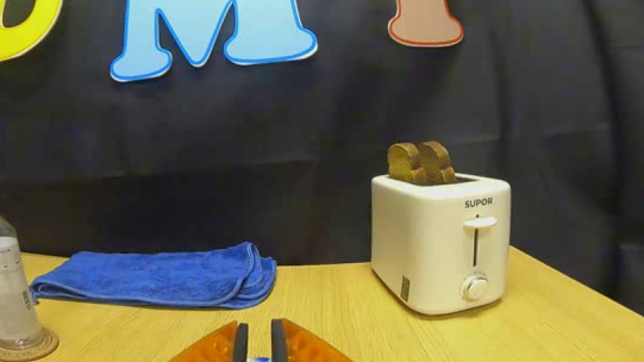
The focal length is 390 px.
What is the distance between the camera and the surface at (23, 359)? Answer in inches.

It's roughly 10.1 in from the lens.

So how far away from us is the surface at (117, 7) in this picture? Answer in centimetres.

Close to 52.7 cm.

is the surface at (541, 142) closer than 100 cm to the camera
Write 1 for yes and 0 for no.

1

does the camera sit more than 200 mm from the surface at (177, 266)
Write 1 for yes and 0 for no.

1

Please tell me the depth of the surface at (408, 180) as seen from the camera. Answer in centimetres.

I'd say 47.0 cm.

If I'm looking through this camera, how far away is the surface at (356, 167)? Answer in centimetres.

About 60.2 cm from the camera.

